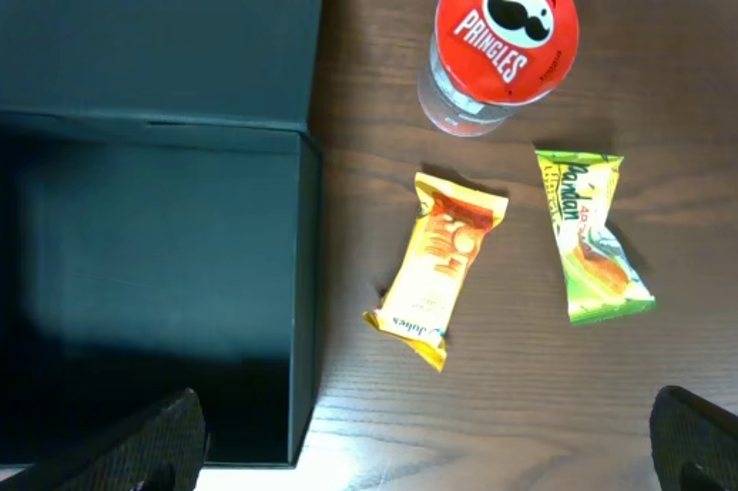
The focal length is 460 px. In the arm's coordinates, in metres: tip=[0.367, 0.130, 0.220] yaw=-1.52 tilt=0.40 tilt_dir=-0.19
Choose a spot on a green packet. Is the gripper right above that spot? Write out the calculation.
Green packet: pixel (606, 291)
Going straight down, the gripper lands at: (389, 296)
Offset right in the image ≈ 0.144 m
Offset up in the image ≈ 0.002 m
Image right, in the arm's axes = (cos(yaw), sin(yaw)) = (cos(-1.52), sin(-1.52)) = (0.051, -0.999)
Image up, in the arm's axes = (-sin(yaw), cos(yaw)) = (0.999, 0.051)
Move = offset right · image right + offset up · image up = 0.144 · (0.051, -0.999) + 0.002 · (0.999, 0.051) = (0.009, -0.144) m
Goal = tip + move = (0.367, 0.130) + (0.009, -0.144) = (0.376, -0.014) m
Distance to move = √(0.009² + (-0.144)²) = 0.144 m
Lined up (within 0.02 m)? 0.144 ≥ 0.02, so no
